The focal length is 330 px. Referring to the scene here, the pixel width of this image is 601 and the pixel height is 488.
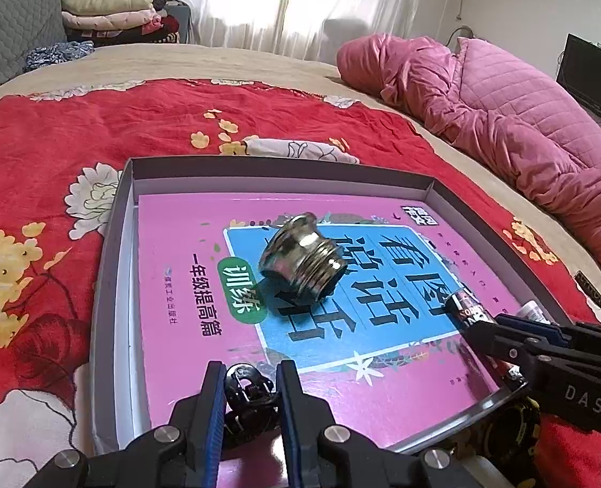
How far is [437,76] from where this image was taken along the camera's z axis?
81.6cm

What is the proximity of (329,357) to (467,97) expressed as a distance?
0.944 meters

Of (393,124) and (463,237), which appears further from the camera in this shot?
(393,124)

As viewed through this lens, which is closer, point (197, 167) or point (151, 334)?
point (151, 334)

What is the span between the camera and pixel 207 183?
0.245 m

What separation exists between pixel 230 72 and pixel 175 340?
866 mm

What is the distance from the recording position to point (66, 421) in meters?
0.088

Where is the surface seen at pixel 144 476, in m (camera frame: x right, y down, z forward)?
(-0.032, 0.049, 0.051)

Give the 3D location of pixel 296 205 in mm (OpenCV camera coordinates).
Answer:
(-3, -31, 263)

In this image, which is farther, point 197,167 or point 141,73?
point 141,73

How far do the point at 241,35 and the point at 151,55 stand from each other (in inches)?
65.93

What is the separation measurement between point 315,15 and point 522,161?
2.444 meters

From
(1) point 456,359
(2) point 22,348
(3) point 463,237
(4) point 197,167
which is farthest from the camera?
(3) point 463,237

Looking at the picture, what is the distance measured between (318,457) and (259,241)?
159 mm

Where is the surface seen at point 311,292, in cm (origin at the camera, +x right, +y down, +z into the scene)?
(0.5, 2.4, 15.8)

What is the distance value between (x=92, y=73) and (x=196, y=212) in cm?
70.6

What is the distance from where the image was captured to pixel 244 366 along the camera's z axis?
0.112 m

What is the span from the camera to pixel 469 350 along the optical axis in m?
0.180

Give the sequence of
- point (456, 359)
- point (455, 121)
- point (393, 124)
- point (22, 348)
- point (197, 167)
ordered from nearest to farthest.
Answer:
point (22, 348), point (456, 359), point (197, 167), point (393, 124), point (455, 121)

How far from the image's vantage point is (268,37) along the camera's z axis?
7.658 feet

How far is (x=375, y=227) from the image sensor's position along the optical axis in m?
0.269

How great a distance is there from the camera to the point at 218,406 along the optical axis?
8.6 cm

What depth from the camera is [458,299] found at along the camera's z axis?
0.204m
